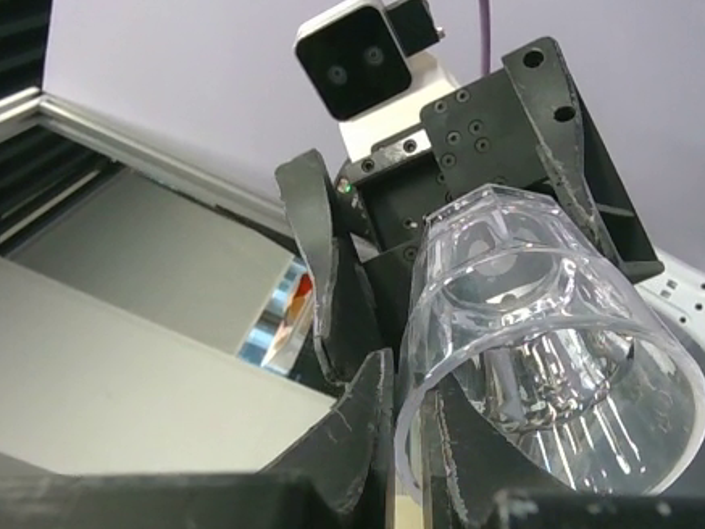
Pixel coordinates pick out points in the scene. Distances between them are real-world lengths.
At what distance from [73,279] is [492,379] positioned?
130.00 inches

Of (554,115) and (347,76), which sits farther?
(347,76)

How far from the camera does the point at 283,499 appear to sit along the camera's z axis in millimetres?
35

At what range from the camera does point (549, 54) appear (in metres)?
0.235

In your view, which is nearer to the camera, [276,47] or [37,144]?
[276,47]

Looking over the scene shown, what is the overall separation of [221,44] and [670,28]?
1.666 feet

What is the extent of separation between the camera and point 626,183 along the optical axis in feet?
2.491

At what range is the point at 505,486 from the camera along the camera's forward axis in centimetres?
7.2

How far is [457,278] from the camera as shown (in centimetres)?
13.9

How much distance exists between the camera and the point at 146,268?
11.118ft

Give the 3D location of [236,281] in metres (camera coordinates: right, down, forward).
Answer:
(-0.627, 0.096, 3.554)

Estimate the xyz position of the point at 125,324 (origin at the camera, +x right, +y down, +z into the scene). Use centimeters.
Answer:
(-104.0, 28.2, 302.2)

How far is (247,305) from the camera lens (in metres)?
3.445

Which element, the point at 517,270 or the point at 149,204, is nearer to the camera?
the point at 517,270

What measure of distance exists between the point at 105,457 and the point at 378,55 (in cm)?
256.1

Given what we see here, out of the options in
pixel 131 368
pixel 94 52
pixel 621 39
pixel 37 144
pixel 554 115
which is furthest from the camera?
pixel 37 144

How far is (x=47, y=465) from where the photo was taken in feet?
7.891

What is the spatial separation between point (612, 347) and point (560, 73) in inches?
5.03

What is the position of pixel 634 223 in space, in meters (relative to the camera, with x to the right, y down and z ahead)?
(0.105, -0.015, 0.227)

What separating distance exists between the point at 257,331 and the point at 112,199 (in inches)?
46.45

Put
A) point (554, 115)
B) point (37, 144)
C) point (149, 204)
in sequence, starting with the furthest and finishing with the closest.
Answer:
point (149, 204), point (37, 144), point (554, 115)

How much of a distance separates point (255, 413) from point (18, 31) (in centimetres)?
187.0

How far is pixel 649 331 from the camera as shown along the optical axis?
11.4cm
